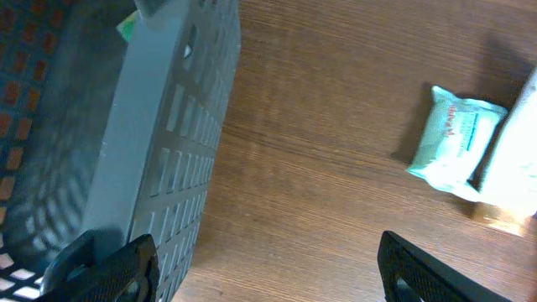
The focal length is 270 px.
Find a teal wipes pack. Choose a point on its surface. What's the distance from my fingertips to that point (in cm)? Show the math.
Where the fingertips would meet: pixel (266, 248), depth ≈ 9.5 cm
Teal wipes pack: pixel (463, 121), depth ≈ 31.4 cm
Ahead = object depth − fingertip depth = 31.4 − 9.5 = 21.9 cm
Right of the fingertips ≈ 22.7 cm
Down from the fingertips ≈ -6.9 cm
Distance = √(ahead² + right² + down²) = √(21.9² + 22.7² + (-6.9)²) = 32.3 cm
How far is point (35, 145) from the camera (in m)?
0.35
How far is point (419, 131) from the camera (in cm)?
35.5
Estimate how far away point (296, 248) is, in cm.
35.1
